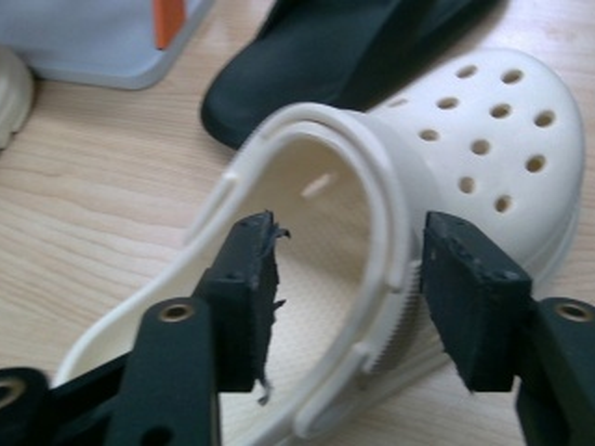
### At what distance from the camera does the spot at pixel x=75, y=54 appear?
A) 70 millimetres
B) 117 millimetres
C) 196 millimetres
D) 328 millimetres
D

### Give me the depth of the spot at pixel x=339, y=64.
A) 115 millimetres
B) 247 millimetres
B

### How far off is the spot at pixel x=177, y=181 from the spot at pixel x=75, y=54?
A) 164 millimetres
B) 93 millimetres
C) 52 millimetres
D) 30 millimetres
A

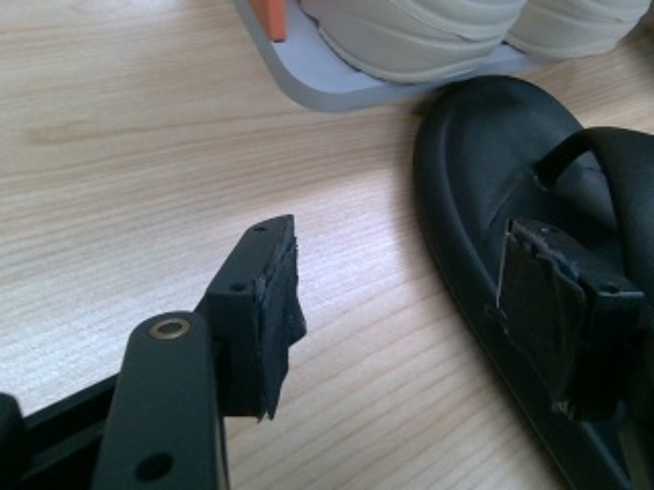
### At what distance from the camera does the spot at pixel x=413, y=248 appear?
A) 115 millimetres
B) 73 millimetres
C) 180 millimetres
C

### Give me the depth of the spot at pixel x=385, y=384.
A) 155 millimetres
B) 580 millimetres
C) 373 millimetres
D) 240 millimetres
A

### How far off is the spot at pixel x=319, y=264 from the spot at pixel x=395, y=127?
A) 175 millimetres
B) 36 millimetres
C) 80 millimetres
C

